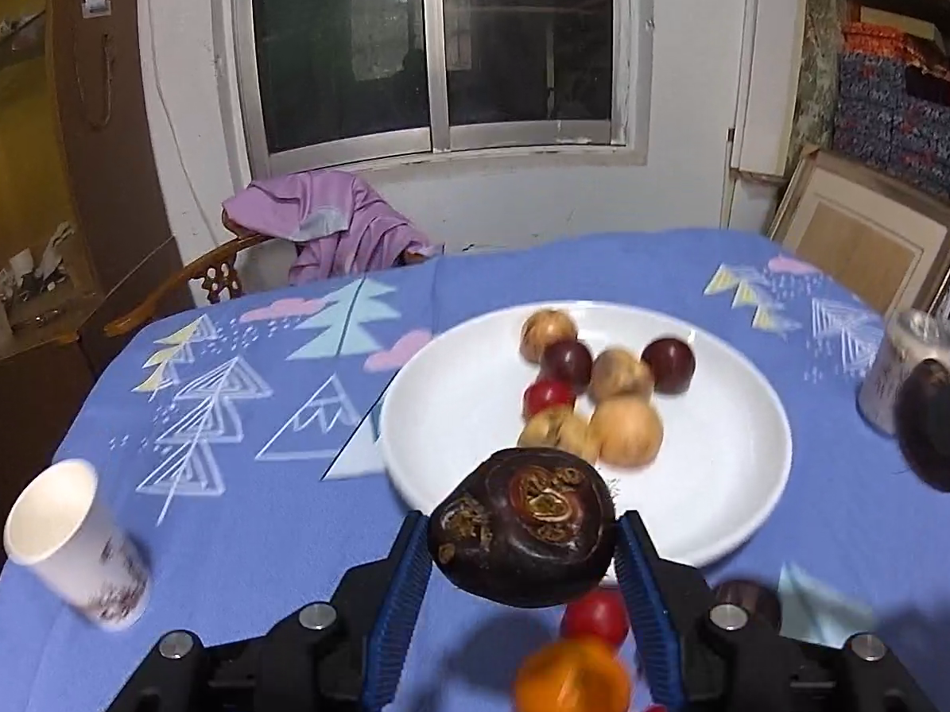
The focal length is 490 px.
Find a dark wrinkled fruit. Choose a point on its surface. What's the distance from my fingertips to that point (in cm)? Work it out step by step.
Where the fingertips would meet: at (520, 531), depth ≈ 13.1 cm
Dark wrinkled fruit: at (526, 531), depth ≈ 10.8 cm
Ahead = object depth − fingertip depth = 10.8 − 13.1 = -2.3 cm
Right of the fingertips ≈ 0.1 cm
Down from the fingertips ≈ -0.6 cm
Straight-line distance = √(ahead² + right² + down²) = √((-2.3)² + 0.1² + (-0.6)²) = 2.4 cm
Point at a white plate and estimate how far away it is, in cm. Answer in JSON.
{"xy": [716, 477], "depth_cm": 28.3}
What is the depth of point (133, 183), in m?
0.835
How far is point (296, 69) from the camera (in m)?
1.035
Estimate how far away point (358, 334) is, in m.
0.422
